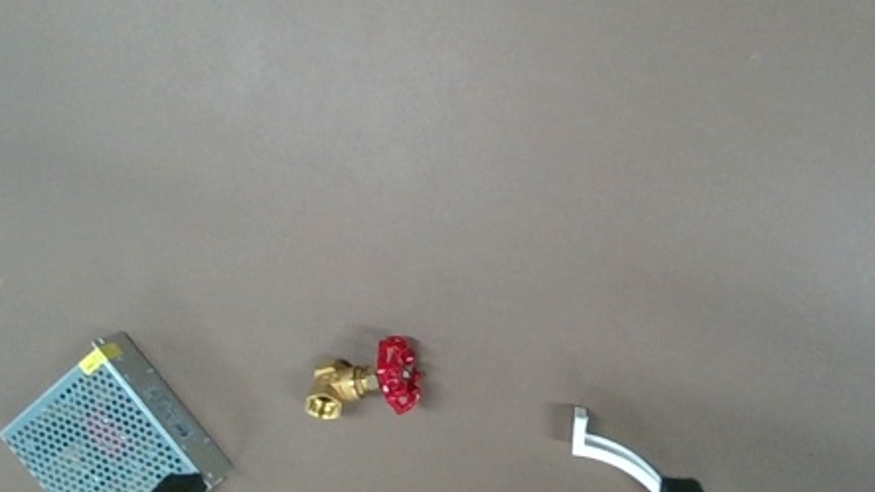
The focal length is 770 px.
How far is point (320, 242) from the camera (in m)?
0.54
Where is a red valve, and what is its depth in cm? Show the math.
Location: (401, 378)
Opposite edges: (400, 336), (400, 413)
Size in the image = 413 - 336 = 77 px
Real size ≈ 5.0 cm
Depth = focal length * real size / size in the image = 770 * 5.0 / 77 = 50.0 cm
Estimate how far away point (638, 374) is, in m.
0.53
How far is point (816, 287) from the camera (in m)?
0.51
